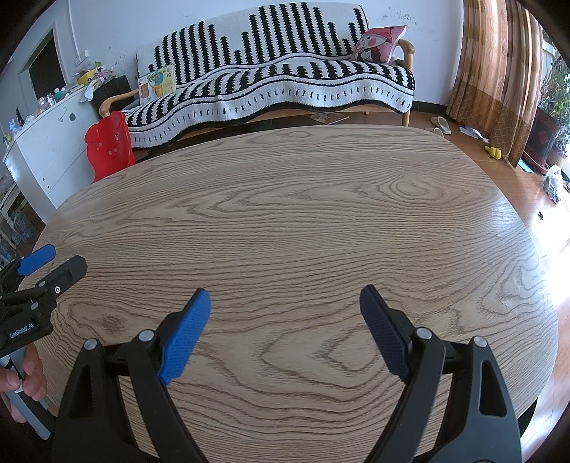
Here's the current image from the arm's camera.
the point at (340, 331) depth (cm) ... 15.7
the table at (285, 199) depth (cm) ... 25.9
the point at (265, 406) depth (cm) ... 12.5
